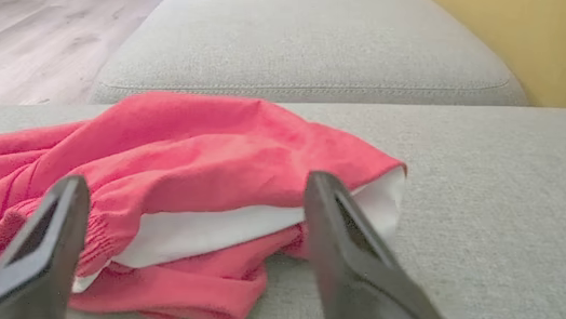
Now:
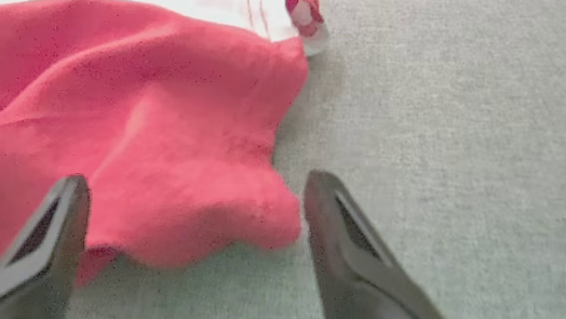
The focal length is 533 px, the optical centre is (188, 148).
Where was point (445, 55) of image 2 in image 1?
hidden
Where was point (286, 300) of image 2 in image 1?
out of view
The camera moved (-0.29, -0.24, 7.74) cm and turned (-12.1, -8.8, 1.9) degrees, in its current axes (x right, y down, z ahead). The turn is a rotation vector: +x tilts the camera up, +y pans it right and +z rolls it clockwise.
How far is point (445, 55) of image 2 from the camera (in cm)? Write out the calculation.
In image 1: hidden, so can't triangulate
Depth ≈ 23.8 cm
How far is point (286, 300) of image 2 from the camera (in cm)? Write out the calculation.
In image 1: out of view, so can't triangulate
Depth ≈ 16.0 cm
